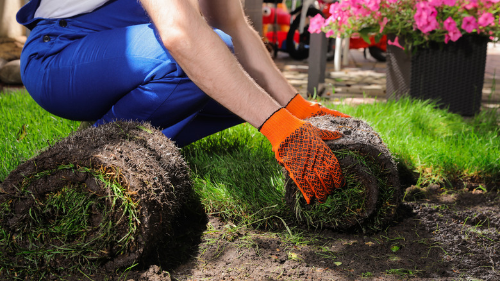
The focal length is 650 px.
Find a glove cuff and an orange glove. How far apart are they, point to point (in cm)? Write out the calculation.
Glove cuff: at (279, 126), depth ≈ 133.7 cm
Orange glove: at (304, 154), depth ≈ 131.9 cm
Gap across the image ≈ 7.4 cm
Depth gap = 133.7 - 131.9 = 1.8 cm
Distance = sqrt(gap across the image^2 + depth gap^2) = sqrt(7.4^2 + 1.8^2) = 7.6 cm
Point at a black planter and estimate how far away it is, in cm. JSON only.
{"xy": [440, 74], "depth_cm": 230.4}
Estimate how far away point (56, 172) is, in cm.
119.7
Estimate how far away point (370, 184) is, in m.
1.38
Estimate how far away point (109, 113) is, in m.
1.51
